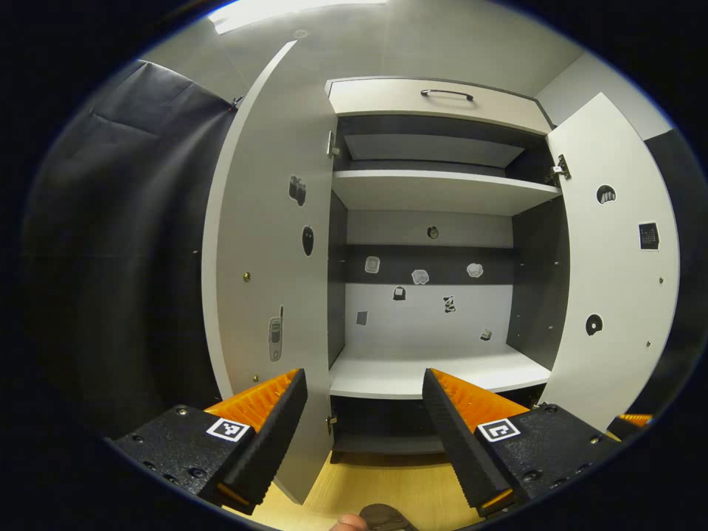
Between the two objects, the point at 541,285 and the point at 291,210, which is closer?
the point at 291,210

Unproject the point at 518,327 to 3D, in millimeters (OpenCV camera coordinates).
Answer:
(440, 188, 504)

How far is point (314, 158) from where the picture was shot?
0.298 m

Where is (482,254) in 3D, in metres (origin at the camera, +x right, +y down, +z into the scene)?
(0.356, -0.037, 0.584)

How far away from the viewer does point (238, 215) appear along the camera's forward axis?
5.93 inches

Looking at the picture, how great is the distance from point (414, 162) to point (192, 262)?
28.43 inches

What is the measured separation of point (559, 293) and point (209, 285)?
547 mm

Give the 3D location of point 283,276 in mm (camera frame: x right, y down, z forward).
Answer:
(-71, 12, 230)

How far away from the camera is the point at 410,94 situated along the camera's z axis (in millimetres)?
345

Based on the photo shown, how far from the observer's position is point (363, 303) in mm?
626

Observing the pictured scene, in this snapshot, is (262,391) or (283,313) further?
(283,313)

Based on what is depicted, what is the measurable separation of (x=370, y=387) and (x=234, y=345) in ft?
1.033

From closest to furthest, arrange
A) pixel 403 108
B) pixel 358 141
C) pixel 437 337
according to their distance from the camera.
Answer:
pixel 403 108 < pixel 358 141 < pixel 437 337

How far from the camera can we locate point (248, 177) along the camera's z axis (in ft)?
0.513

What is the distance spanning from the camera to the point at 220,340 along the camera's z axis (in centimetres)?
13.0

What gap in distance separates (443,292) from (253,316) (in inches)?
21.01

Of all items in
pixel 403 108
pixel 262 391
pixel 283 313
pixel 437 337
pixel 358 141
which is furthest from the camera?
pixel 437 337

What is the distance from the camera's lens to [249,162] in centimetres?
15.3

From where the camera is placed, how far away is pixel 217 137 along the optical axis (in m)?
0.608

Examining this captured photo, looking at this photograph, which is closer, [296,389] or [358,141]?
[296,389]

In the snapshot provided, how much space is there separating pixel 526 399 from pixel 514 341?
19.9cm

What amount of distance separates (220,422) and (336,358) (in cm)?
48.5

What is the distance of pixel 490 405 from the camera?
0.265 feet
